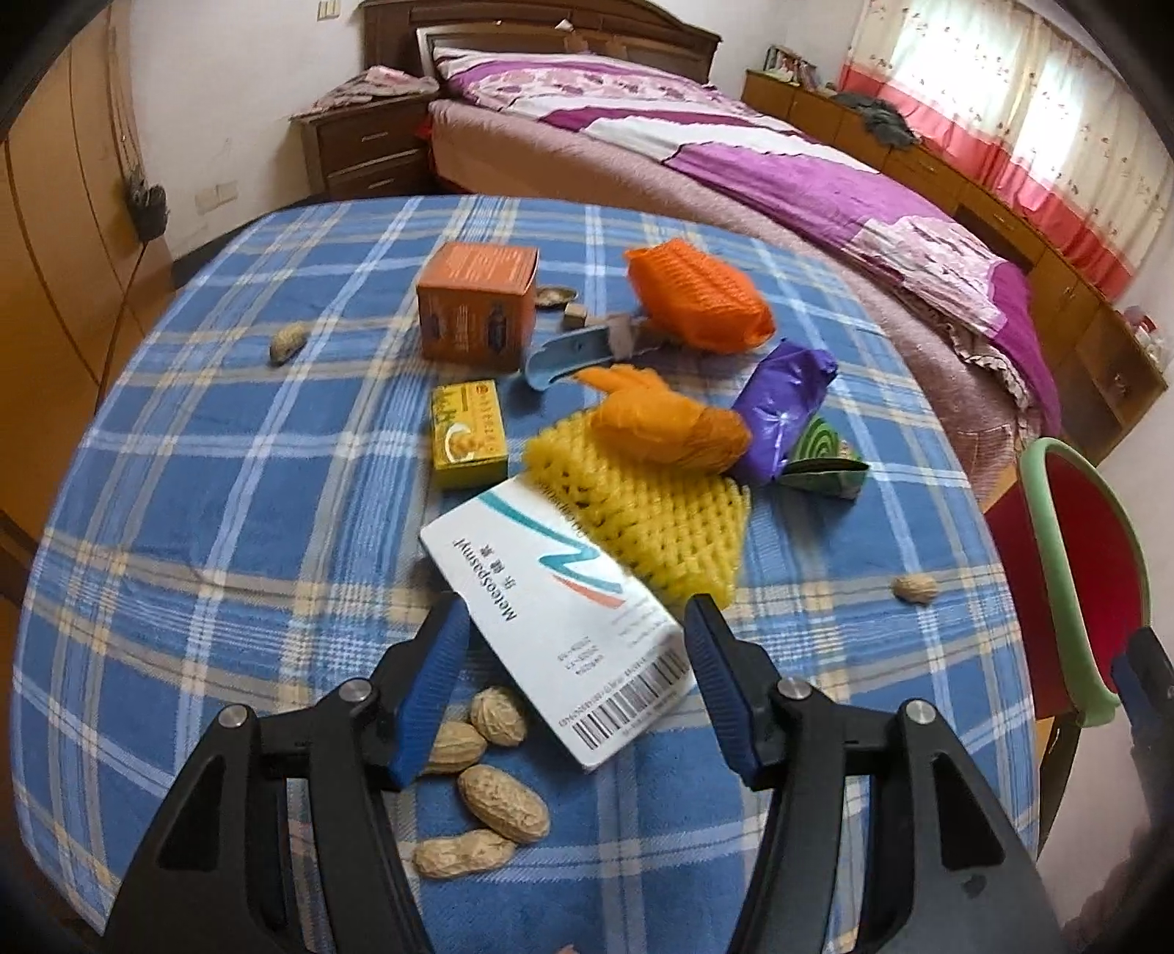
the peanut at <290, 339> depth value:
0.191 m
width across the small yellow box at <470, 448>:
0.027 m
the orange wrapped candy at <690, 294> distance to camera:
0.193 m
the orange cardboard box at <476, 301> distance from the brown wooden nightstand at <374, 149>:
1.564 m
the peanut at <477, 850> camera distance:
0.093 m
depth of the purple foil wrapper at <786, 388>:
0.179 m
